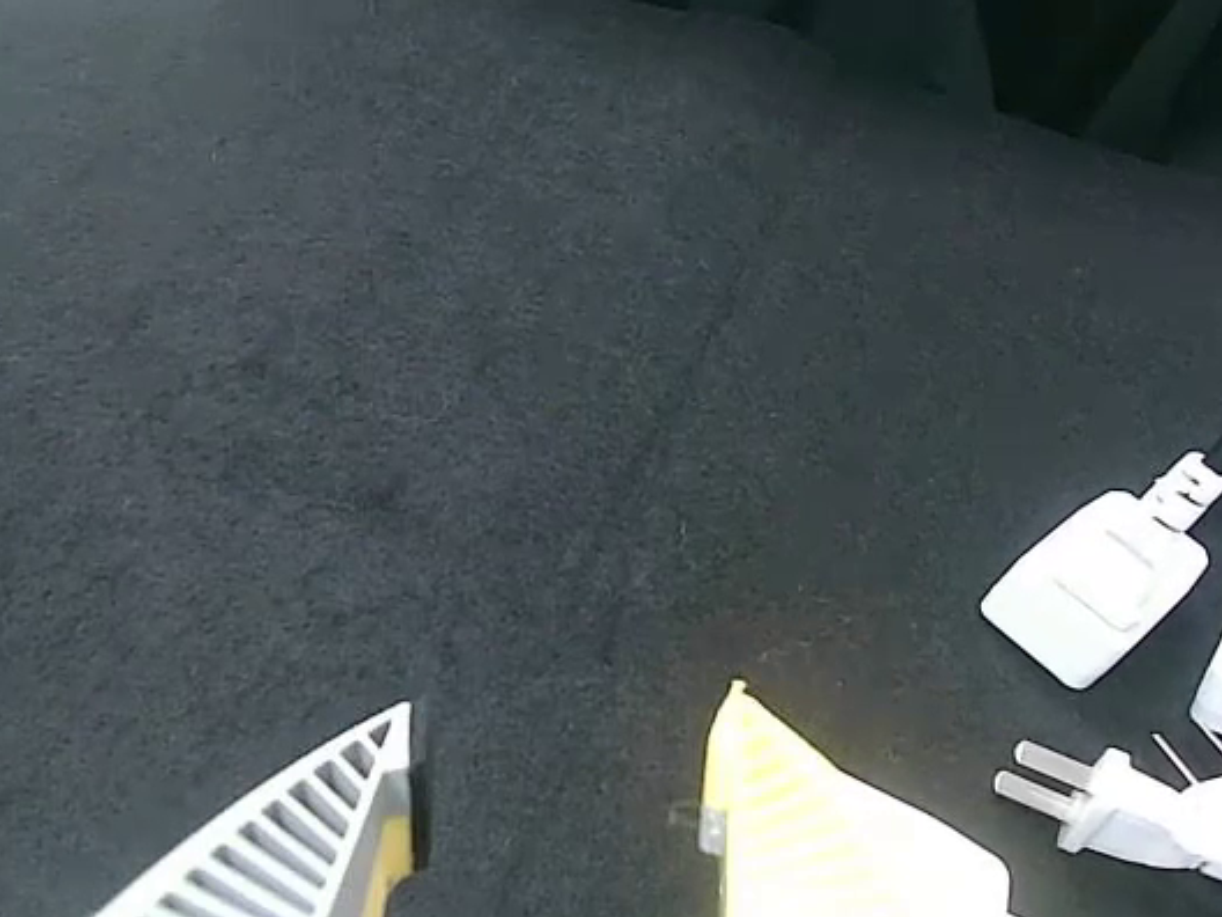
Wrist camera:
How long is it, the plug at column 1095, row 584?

Best guess, 0.056 m.

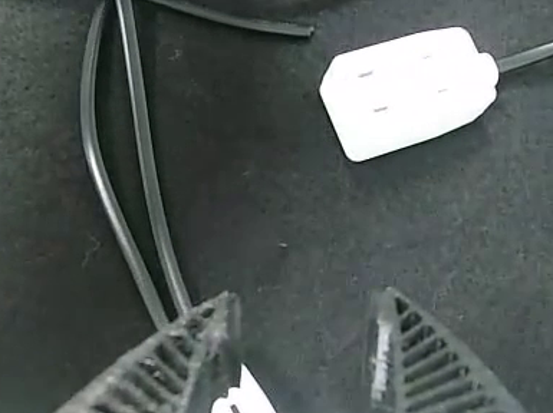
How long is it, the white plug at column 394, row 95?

Best guess, 0.055 m.

